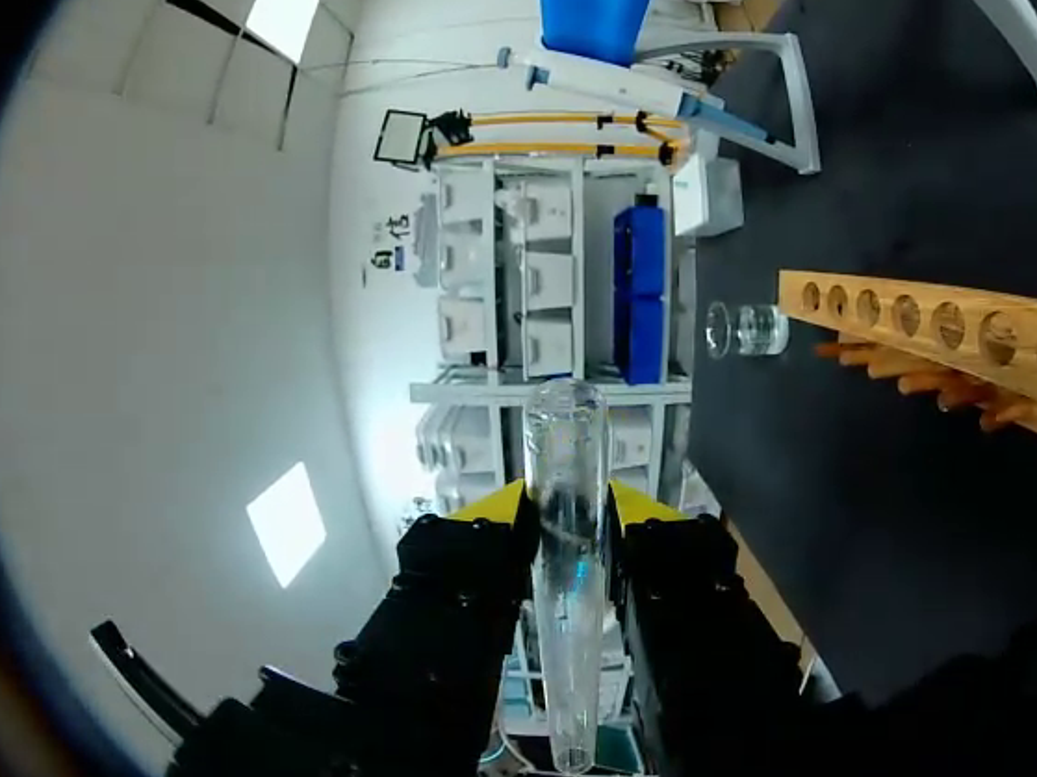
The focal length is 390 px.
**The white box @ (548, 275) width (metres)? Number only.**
0.23

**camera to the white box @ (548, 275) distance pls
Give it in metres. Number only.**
1.74

